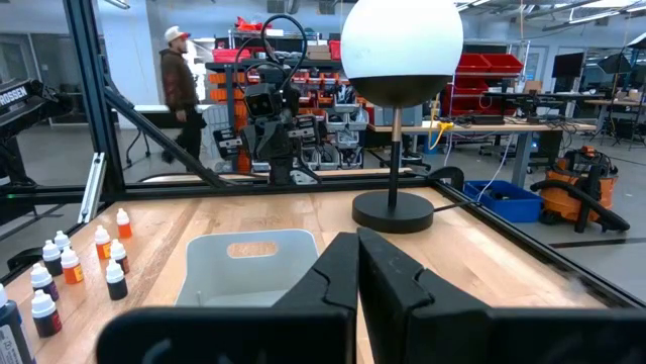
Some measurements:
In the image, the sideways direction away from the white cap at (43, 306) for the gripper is right.
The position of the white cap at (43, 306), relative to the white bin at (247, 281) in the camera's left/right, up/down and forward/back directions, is 0.19 m to the left, 0.01 m down and 0.07 m back.
